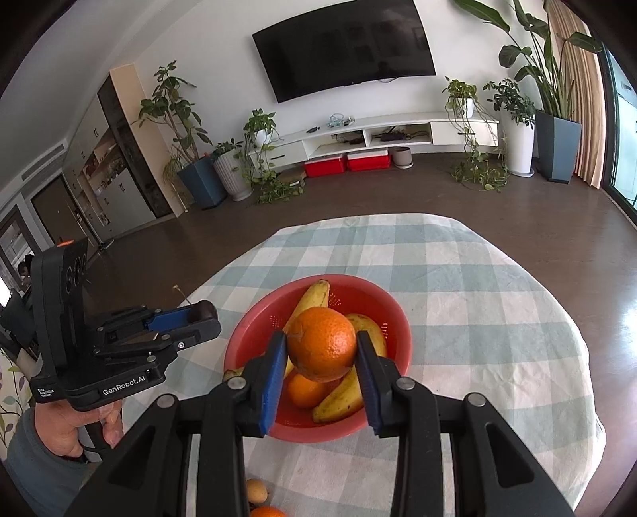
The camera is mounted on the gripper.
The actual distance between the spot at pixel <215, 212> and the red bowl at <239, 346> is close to 2.3 m.
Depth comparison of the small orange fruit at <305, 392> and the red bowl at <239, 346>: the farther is the red bowl.
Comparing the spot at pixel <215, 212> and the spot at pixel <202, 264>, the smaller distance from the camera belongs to the spot at pixel <202, 264>.
